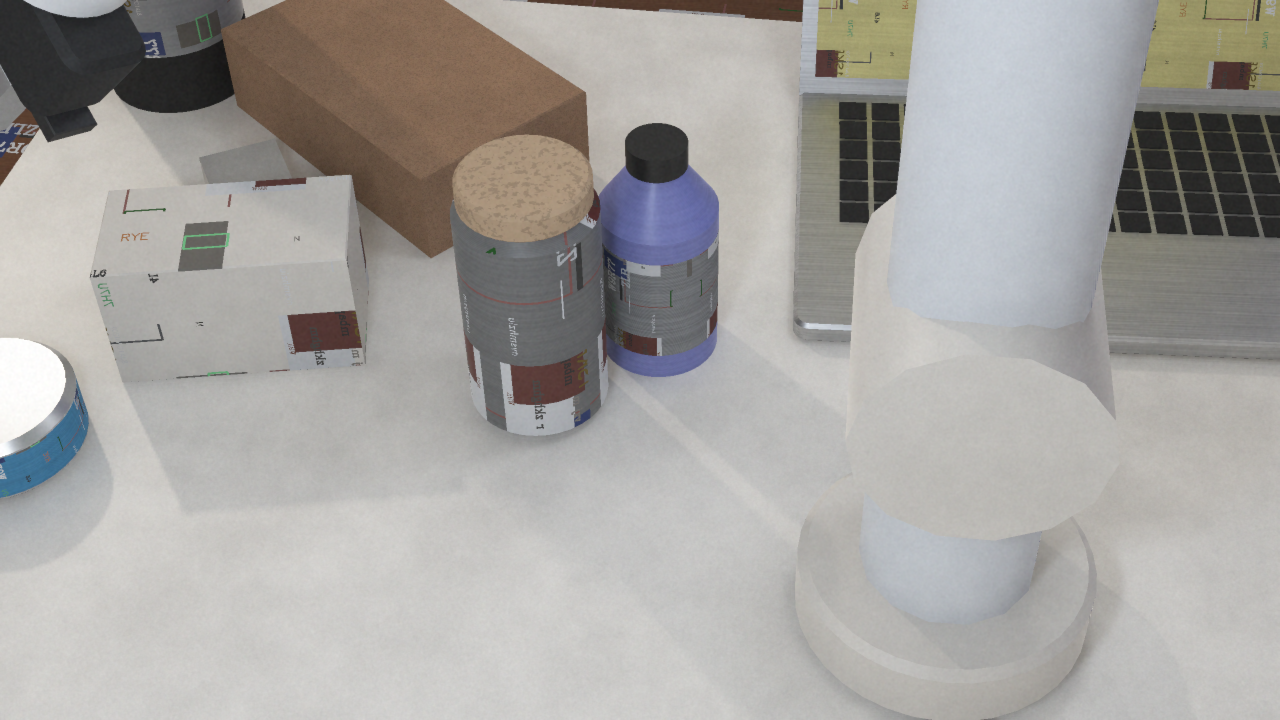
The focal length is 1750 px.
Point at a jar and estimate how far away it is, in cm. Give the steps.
Location: (531, 283)
Edges: (521, 135), (535, 435)
Span in the image = √((535 - 521)² + (435 - 135)²) = 300 px
Actual span ≈ 14.8 cm
Depth = focal length × actual span / span in the image = 1750 × 14.8 / 300 = 86.3 cm
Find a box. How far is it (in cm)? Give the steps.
Location: (232, 278)
Edges: (223, 183), (235, 373)
Span in the image = √((235 - 223)² + (373 - 183)²) = 190 px
Actual span ≈ 9.7 cm
Depth = focal length × actual span / span in the image = 1750 × 9.7 / 190 = 89.3 cm
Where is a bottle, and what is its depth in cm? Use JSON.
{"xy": [659, 257], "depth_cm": 83.6}
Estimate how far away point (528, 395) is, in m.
0.84
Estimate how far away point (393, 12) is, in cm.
103.8
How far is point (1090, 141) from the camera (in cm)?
56.2
